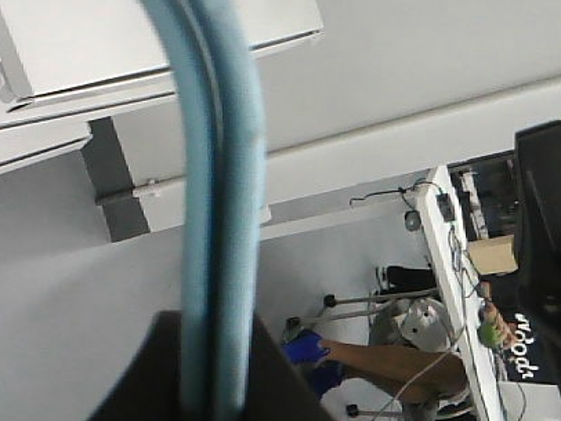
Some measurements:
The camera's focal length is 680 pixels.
farther of pixel (6, 22) and pixel (84, 373) ... pixel (84, 373)
pixel (170, 296) distance from viewpoint ... 1.8 m
extra depth of pixel (464, 301) over pixel (398, 144) ... 0.6 m
pixel (91, 287) vs pixel (2, 220) closest ... pixel (2, 220)
